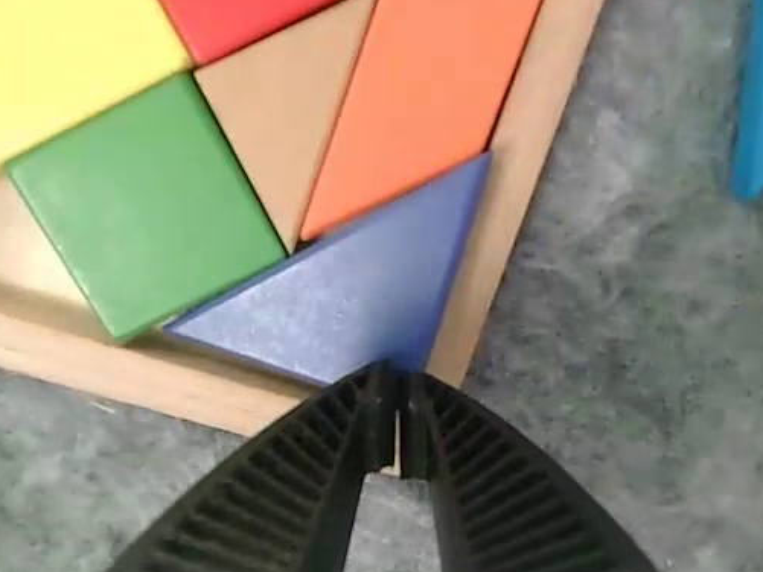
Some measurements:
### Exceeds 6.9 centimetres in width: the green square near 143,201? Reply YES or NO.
NO.

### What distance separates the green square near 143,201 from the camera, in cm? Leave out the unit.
12

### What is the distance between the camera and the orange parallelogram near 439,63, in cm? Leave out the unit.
12

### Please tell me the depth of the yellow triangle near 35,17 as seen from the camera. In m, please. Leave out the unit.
0.11

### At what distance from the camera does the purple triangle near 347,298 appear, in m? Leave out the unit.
0.12

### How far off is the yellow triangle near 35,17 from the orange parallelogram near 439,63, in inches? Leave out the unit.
3

